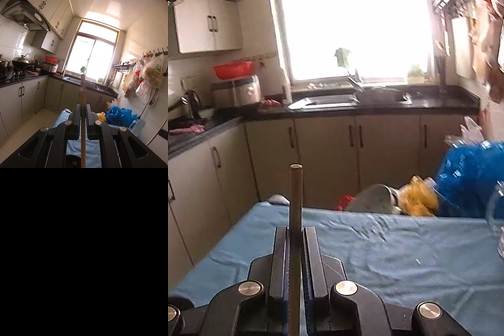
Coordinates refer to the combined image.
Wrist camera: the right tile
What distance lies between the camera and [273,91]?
2.106 meters

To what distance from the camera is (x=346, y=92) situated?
1963mm

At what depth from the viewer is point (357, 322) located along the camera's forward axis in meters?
0.065

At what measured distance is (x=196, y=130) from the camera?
1339mm

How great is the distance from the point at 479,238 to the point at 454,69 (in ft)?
4.858

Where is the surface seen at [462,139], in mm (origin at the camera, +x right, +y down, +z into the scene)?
(603, -130, 1186)

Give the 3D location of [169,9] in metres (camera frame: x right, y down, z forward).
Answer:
(-0.980, -0.995, 1.232)

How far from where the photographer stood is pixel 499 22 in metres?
0.672

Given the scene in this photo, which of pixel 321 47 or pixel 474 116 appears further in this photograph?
pixel 321 47

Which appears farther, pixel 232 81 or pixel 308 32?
pixel 308 32

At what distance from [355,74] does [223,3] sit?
1162 mm

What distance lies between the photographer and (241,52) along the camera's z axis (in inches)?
79.53

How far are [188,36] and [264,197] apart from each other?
1.231 meters

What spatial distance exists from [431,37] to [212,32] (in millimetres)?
1547

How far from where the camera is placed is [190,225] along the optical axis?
3.985ft

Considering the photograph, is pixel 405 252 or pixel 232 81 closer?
pixel 405 252

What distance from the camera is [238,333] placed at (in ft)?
0.196
